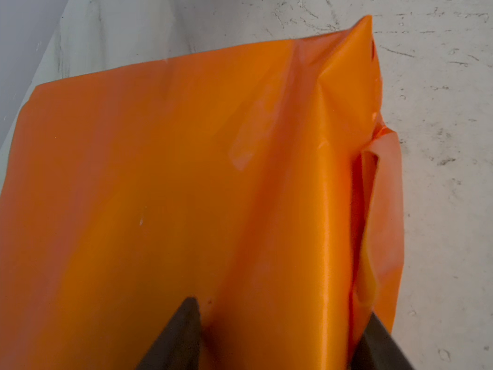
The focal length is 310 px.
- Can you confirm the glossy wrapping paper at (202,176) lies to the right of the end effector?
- No.
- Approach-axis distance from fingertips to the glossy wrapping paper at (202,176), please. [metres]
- Something like 0.033 m.
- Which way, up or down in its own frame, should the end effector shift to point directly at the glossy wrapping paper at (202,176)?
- Go up.
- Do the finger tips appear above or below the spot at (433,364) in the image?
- In the image, the finger tips are above the spot at (433,364).
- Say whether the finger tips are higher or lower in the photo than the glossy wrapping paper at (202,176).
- In the photo, the finger tips appear lower than the glossy wrapping paper at (202,176).
